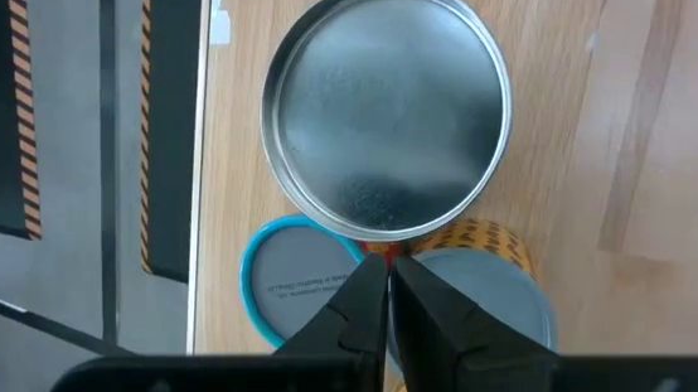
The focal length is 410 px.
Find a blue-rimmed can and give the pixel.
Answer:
[295,274]

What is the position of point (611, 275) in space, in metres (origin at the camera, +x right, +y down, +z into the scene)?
(0.142, 0.043, 0.218)

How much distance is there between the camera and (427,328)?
0.228 feet

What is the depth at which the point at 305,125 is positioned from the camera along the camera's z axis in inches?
4.73

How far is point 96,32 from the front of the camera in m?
1.371

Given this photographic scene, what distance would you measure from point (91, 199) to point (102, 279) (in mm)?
300

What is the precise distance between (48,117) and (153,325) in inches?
33.70

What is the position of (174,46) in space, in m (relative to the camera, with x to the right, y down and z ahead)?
(-0.540, -0.463, 1.260)

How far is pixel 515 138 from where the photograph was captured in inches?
7.33

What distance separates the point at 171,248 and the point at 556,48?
1.406 meters

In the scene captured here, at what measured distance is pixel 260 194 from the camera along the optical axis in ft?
0.774

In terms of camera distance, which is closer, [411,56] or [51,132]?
[411,56]

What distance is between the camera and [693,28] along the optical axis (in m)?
0.193

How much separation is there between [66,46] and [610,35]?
1.717 metres

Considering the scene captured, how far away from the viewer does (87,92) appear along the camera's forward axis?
4.641 feet

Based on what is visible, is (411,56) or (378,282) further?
(411,56)

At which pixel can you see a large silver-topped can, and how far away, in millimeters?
[384, 126], 116 millimeters

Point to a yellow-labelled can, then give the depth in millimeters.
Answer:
(480, 240), 160 millimeters

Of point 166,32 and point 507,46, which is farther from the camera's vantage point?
point 166,32

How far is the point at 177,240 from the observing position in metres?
1.365
